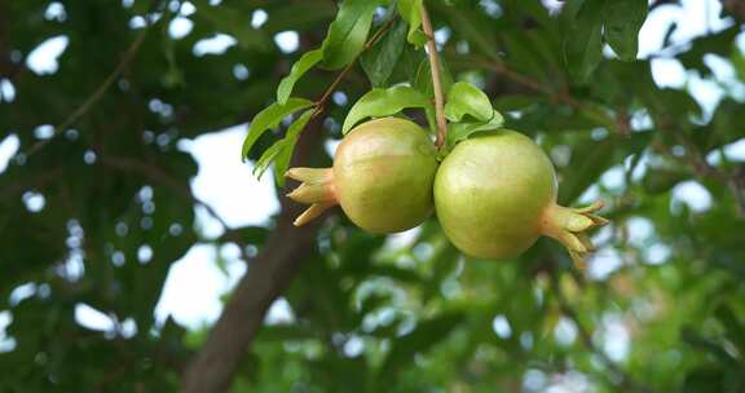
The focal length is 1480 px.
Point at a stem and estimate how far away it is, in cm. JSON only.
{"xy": [435, 79], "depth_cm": 82.6}
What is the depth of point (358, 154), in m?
0.799
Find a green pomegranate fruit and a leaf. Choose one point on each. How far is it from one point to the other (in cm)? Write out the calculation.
Green pomegranate fruit: pixel (506, 199), depth ≈ 77.5 cm
Leaf: pixel (384, 104), depth ≈ 82.5 cm
Gap in the image plane ≈ 8.3 cm
Depth gap = 82.5 − 77.5 = 5.0 cm
Total distance = √(gap in the image plane² + depth gap²) = √(8.3² + 5.0²) = 9.7 cm
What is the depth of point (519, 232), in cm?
78.7
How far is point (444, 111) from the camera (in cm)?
82.0
